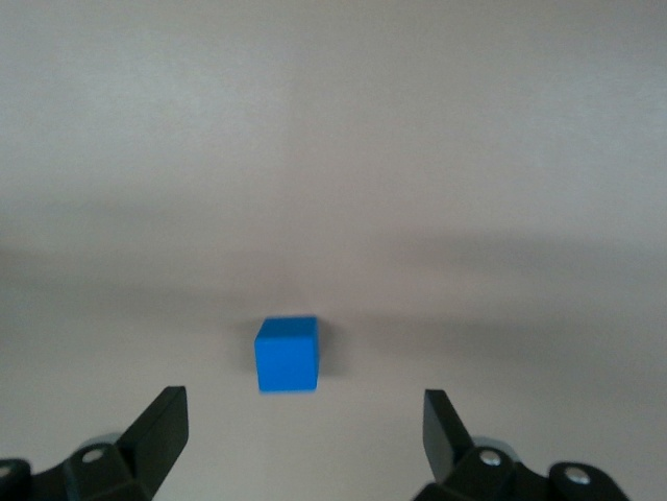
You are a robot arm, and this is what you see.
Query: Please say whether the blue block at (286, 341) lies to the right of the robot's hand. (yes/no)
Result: No.
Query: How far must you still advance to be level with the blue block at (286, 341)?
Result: 15.7 centimetres.
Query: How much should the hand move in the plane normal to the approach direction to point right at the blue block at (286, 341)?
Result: Left: 2.8 centimetres, down: 3.0 centimetres.
